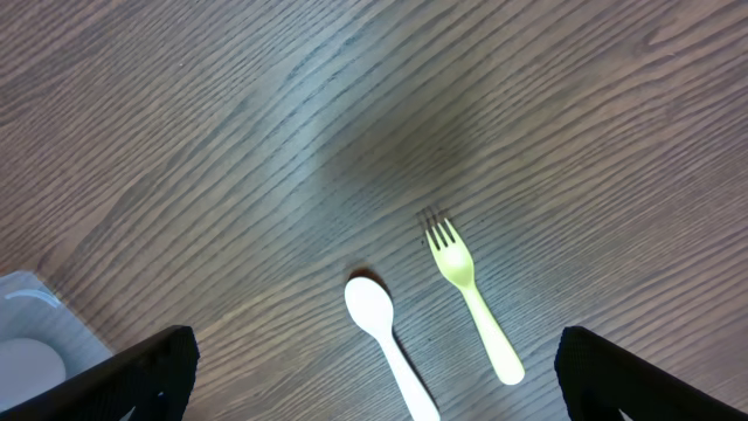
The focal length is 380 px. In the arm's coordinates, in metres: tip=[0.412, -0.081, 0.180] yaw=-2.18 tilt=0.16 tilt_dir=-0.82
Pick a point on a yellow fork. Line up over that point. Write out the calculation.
Yellow fork: pixel (473, 297)
Where the gripper would land: (363, 187)
Gap right in the image ≈ 0.086 m
Gap up in the image ≈ -0.084 m
Image right, in the arm's axes = (cos(yaw), sin(yaw)) = (cos(-2.18), sin(-2.18)) = (-0.572, -0.820)
Image up, in the arm's axes = (-sin(yaw), cos(yaw)) = (0.820, -0.572)
Move = gap right · image right + gap up · image up = 0.086 · (-0.572, -0.820) + (-0.084) · (0.820, -0.572) = (-0.118, -0.022) m
Target = tip + move = (0.412, -0.081) + (-0.118, -0.022) = (0.294, -0.103) m
Distance to move = √((-0.118)² + (-0.022)²) = 0.120 m
Lined up already (within 0.02 m)? 0.120 ≥ 0.02, so no
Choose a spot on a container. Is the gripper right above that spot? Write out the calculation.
Container: pixel (25, 306)
Where the gripper would land: (363, 187)
Gap right in the image ≈ -0.268 m
Gap up in the image ≈ -0.099 m
Image right, in the arm's axes = (cos(yaw), sin(yaw)) = (cos(-2.18), sin(-2.18)) = (-0.572, -0.820)
Image up, in the arm's axes = (-sin(yaw), cos(yaw)) = (0.820, -0.572)
Move = gap right · image right + gap up · image up = -0.268 · (-0.572, -0.820) + (-0.099) · (0.820, -0.572) = (0.072, 0.276) m
Target = tip + move = (0.412, -0.081) + (0.072, 0.276) = (0.484, 0.195) m
Distance to move = √(0.072² + 0.276²) = 0.285 m
Lined up (within 0.02 m)? 0.285 ≥ 0.02, so no
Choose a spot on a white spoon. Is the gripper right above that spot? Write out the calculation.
White spoon: pixel (386, 339)
Where the gripper would land: (363, 187)
Gap right in the image ≈ 0.019 m
Gap up in the image ≈ -0.123 m
Image right, in the arm's axes = (cos(yaw), sin(yaw)) = (cos(-2.18), sin(-2.18)) = (-0.572, -0.820)
Image up, in the arm's axes = (-sin(yaw), cos(yaw)) = (0.820, -0.572)
Move = gap right · image right + gap up · image up = 0.019 · (-0.572, -0.820) + (-0.123) · (0.820, -0.572) = (-0.112, 0.055) m
Target = tip + move = (0.412, -0.081) + (-0.112, 0.055) = (0.300, -0.026) m
Distance to move = √((-0.112)² + 0.055²) = 0.125 m
Lined up (within 0.02 m)? 0.125 ≥ 0.02, so no
